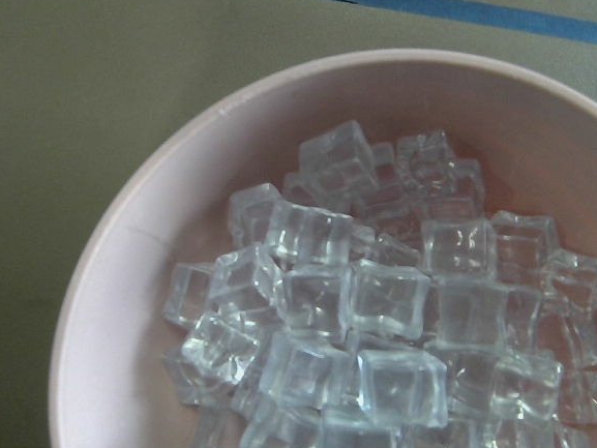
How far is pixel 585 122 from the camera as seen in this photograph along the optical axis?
13.6 centimetres

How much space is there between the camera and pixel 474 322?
0.170 m

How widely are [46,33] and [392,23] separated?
6.53 inches

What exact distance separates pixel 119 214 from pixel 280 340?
73 mm

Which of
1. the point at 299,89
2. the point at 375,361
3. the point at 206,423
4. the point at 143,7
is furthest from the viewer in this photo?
the point at 143,7

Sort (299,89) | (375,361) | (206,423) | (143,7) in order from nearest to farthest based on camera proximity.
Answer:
(299,89)
(375,361)
(206,423)
(143,7)

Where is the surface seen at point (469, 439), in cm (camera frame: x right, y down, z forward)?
(6.0, 7.5, 16.9)

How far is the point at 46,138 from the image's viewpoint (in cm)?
22.9

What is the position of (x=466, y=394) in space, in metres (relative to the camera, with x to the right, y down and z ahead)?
(0.058, 0.060, 0.168)

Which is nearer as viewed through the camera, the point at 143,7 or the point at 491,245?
the point at 491,245

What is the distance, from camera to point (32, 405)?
233 mm

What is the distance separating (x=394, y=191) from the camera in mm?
182

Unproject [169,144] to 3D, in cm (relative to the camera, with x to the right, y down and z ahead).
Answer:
(-3.6, -2.2, 13.2)

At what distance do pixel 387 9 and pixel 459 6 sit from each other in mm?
34

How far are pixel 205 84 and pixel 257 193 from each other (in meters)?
0.072

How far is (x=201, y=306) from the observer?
18.0cm

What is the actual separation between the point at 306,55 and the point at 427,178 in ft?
0.296

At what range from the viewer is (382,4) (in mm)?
226

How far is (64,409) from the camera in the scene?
0.444 feet

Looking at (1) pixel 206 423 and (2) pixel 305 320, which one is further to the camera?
(1) pixel 206 423

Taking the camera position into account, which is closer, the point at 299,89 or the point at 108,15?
the point at 299,89

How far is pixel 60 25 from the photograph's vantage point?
22.7cm
